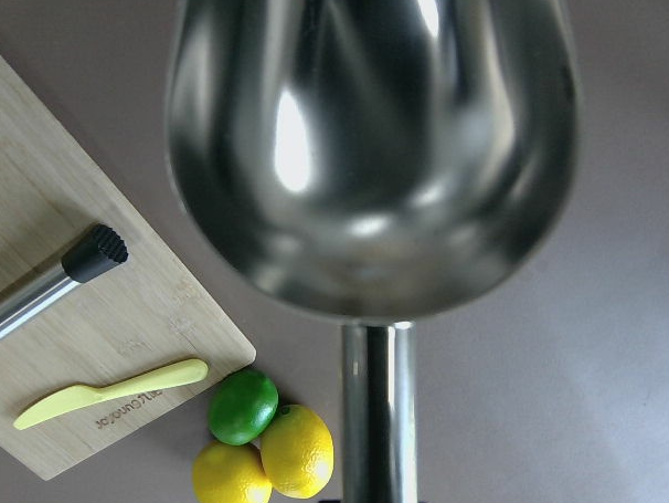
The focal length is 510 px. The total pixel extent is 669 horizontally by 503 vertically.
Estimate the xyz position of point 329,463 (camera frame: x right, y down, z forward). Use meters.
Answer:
(-0.004, 0.184, 0.444)

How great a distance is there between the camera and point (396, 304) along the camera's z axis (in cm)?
12.5

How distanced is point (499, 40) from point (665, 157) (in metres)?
0.326

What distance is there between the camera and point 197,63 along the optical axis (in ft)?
0.444

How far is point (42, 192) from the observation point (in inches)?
13.80

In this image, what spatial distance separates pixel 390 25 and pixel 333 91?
0.069 ft

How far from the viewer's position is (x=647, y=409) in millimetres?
503

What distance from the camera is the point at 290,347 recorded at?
0.444 metres

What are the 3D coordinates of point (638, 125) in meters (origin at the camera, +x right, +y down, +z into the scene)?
(0.224, -0.093, 0.377)

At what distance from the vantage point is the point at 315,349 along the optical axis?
1.467ft

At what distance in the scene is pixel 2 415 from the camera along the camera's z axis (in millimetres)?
431

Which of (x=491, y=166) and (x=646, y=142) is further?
(x=646, y=142)

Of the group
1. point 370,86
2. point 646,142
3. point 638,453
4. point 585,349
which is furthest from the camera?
point 638,453

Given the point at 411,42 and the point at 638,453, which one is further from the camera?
the point at 638,453

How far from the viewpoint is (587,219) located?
0.408 metres

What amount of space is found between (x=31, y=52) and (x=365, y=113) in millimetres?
304

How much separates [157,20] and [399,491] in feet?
1.059

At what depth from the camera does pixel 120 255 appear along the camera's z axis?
0.367 m

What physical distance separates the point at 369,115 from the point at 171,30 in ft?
0.854

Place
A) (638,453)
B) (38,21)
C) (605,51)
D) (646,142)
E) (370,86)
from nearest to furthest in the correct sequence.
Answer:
(370,86), (38,21), (605,51), (646,142), (638,453)

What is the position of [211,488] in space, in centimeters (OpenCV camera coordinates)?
(-10.6, 20.3, 43.7)

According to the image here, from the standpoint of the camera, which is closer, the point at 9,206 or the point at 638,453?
the point at 9,206

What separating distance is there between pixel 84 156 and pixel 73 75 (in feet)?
0.172
